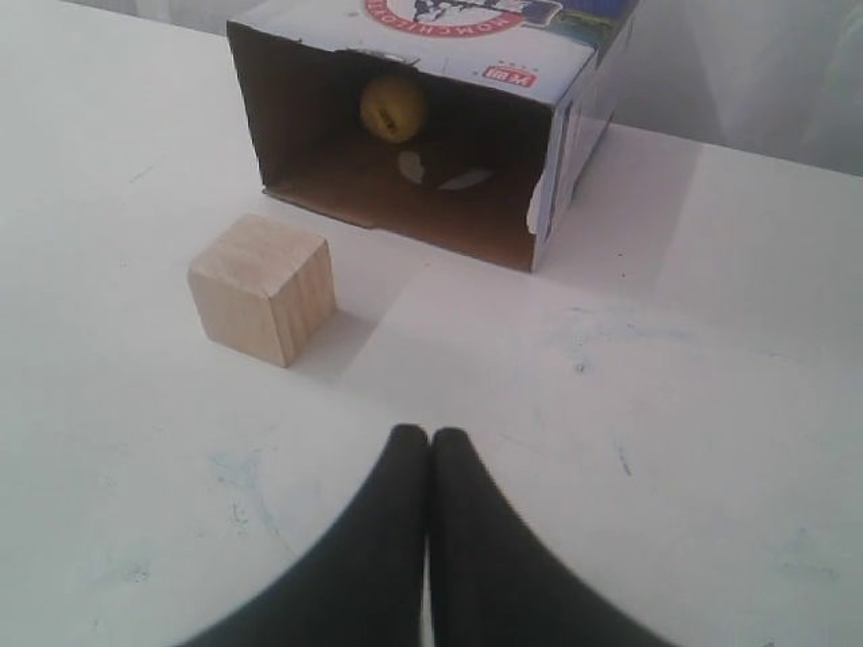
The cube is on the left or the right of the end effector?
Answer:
left
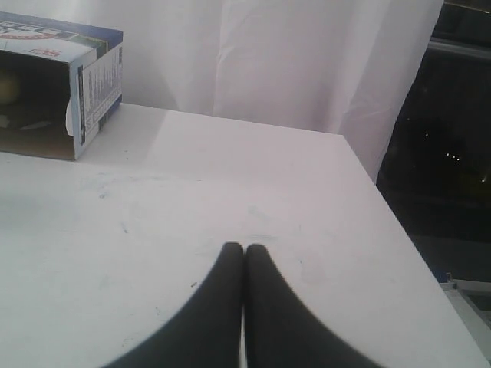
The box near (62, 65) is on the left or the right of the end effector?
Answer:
left
